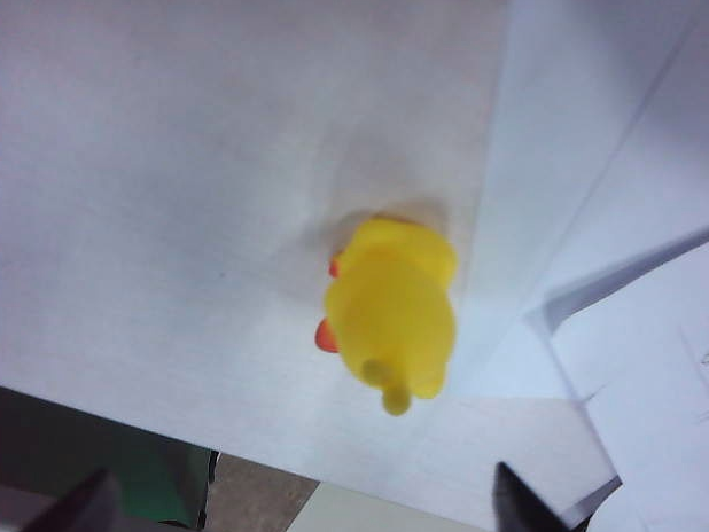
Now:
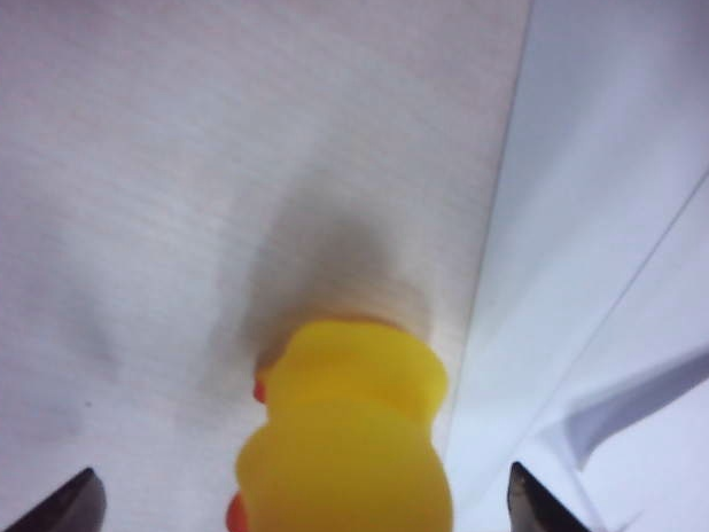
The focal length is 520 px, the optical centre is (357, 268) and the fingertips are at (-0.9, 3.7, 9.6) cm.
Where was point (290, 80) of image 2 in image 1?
[352, 60]
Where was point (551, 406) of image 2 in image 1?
[533, 294]
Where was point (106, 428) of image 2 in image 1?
[233, 292]
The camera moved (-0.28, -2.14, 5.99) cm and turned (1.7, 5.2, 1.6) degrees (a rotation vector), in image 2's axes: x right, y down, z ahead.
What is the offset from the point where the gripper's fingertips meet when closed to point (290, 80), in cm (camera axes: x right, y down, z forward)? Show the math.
Match in image 1: (352, 60)
Lens distortion: small
Without the rotation = (352, 60) rotated by (-1.7, -5.2, -1.6) degrees = (299, 77)
Shift in x = 299 - 290 = 9 px, too small to triangulate
Depth ≈ 8.8 cm
Right of the camera = (x - centre x) · depth / focal length = (290 - 357) · 8.8 / 520 = -1.1 cm
Down from the camera = (y - centre y) · depth / focal length = (80 - 268) · 8.8 / 520 = -3.2 cm
Offset = (right, down, depth) - fingertips = (-1.1, -3.2, 8.8) - (-0.9, 3.7, 9.6) = (-0.2, -6.9, -0.8) cm
Is that point where the fingertips would close? no
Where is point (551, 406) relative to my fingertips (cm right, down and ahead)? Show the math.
Match in image 1: (533, 294)
Lens distortion: small
Without the rotation = (533, 294) rotated by (-1.7, -5.2, -1.6) degrees = (483, 304)
Shift in y = 304 - 406 = -102 px
Pixels from centre = 304 - 268 = 36 px
Depth = (focal length · move down - pixels from centre · move ahead) / shift = (520 · (-2.14) - 36 · 5.99) / (-102) = (-1112.8 - 215.64) / (-102) = -1328.44 / (-102) = 13.0 cm
Right of the camera = (x - centre x) · depth / focal length = (551 - 357) · 13.0 / 520 = 4.8 cm
Down from the camera = (y - centre y) · depth / focal length = (406 - 268) · 13.0 / 520 = 3.5 cm
Offset = (right, down, depth) - fingertips = (4.8, 3.5, 13.0) - (-0.9, 3.7, 9.6) = (5.7, -0.2, 3.4) cm
Is that point where the fingertips would close? no
